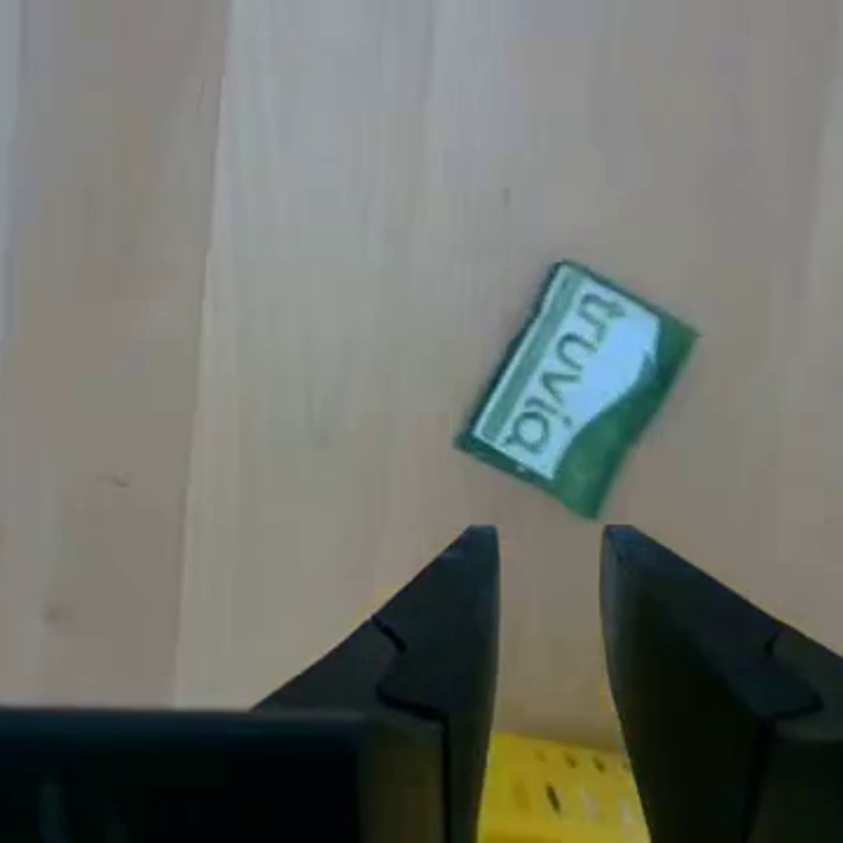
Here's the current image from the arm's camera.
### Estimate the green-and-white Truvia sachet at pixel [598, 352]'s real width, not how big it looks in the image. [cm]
roughly 3.6 cm

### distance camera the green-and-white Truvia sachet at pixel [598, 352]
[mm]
176 mm, roughly.

